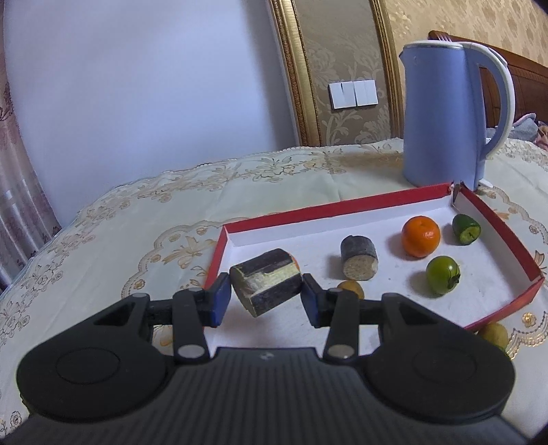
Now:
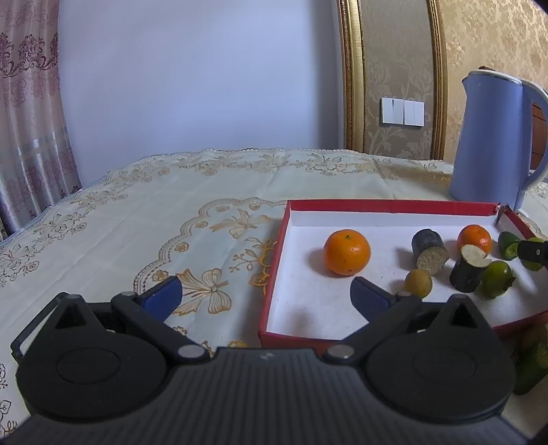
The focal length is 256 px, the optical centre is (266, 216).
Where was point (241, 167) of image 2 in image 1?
[194, 187]
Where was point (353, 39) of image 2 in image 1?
[290, 31]
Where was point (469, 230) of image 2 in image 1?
[411, 224]
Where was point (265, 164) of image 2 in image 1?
[216, 180]
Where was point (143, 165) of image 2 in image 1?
[108, 199]
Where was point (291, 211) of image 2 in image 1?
[228, 234]
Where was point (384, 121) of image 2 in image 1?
[336, 106]
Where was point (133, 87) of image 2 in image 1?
[88, 122]
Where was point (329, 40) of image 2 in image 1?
[268, 36]
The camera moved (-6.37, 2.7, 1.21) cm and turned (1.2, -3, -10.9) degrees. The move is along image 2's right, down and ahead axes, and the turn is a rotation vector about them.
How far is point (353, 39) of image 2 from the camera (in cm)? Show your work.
Match in image 1: (290, 31)
Lens distortion: too large to triangulate
Depth: about 64.1 cm
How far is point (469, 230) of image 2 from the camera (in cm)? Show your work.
Match in image 1: (411, 224)
Lens distortion: too large to triangulate
Depth: about 21.3 cm
